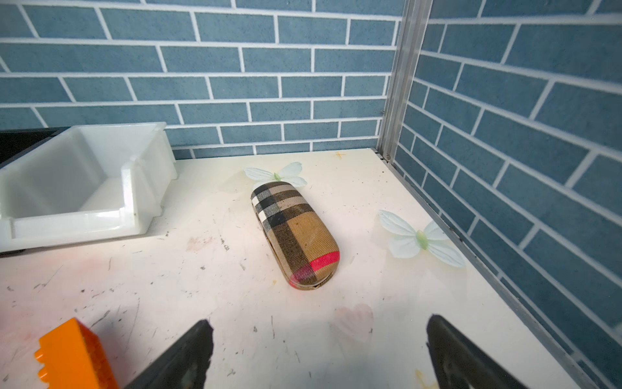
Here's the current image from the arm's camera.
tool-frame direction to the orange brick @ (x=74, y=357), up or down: down
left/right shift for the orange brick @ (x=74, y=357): 16.6cm to the left
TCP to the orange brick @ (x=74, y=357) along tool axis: 2.6cm
